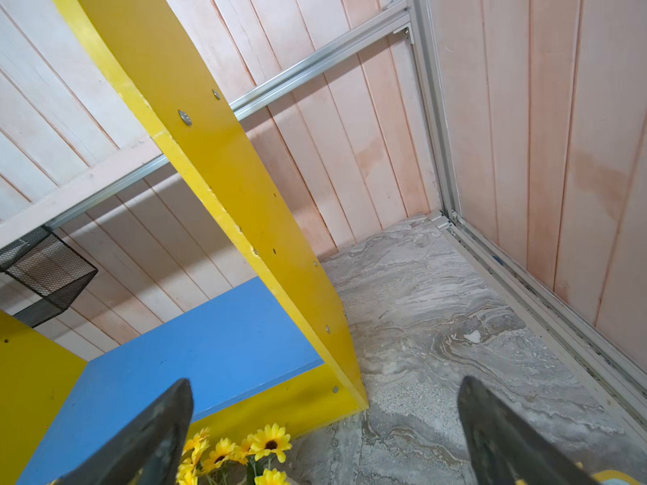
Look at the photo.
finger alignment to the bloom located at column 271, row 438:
6 centimetres left / 20 centimetres down
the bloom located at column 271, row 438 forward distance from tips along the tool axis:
10 centimetres
